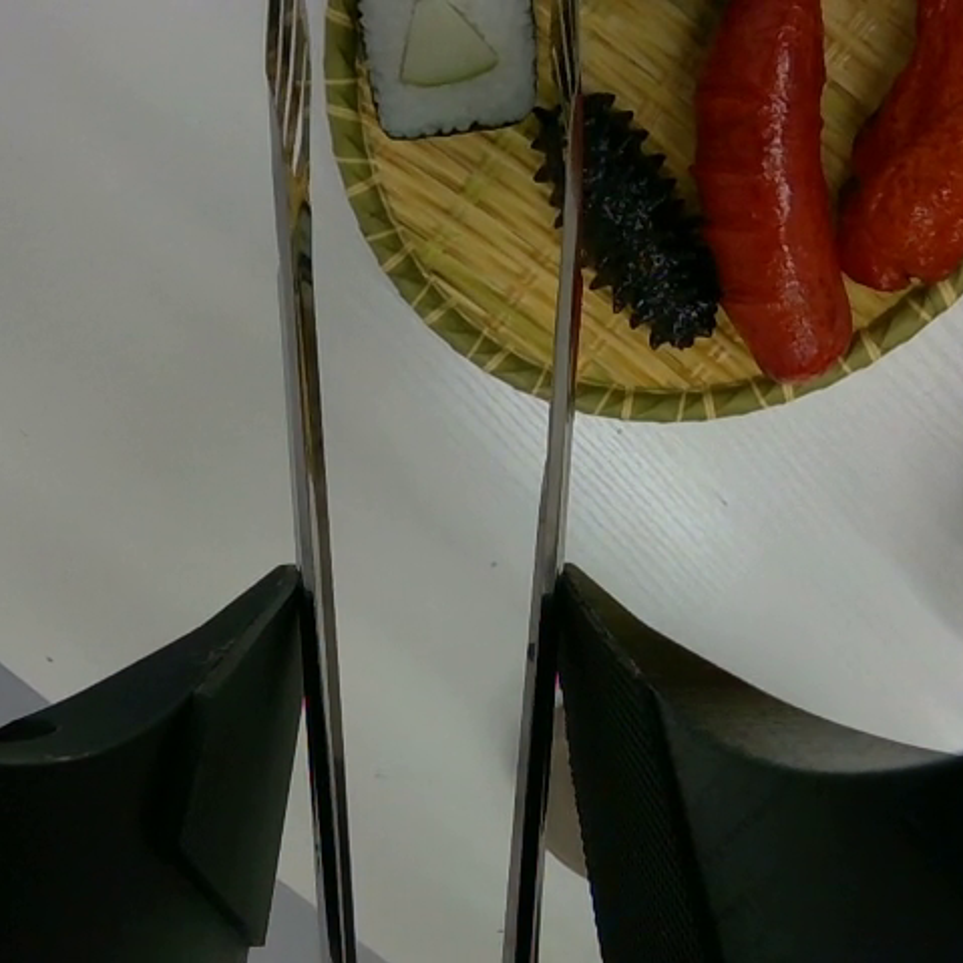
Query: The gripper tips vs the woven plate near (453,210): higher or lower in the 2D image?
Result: Lower.
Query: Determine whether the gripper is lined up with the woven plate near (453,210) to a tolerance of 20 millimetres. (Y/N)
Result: Y.
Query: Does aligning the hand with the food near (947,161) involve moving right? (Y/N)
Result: Y.
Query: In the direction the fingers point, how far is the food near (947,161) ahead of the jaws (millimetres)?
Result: 79 millimetres.
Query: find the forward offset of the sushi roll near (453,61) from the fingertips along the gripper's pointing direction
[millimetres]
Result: 115 millimetres.
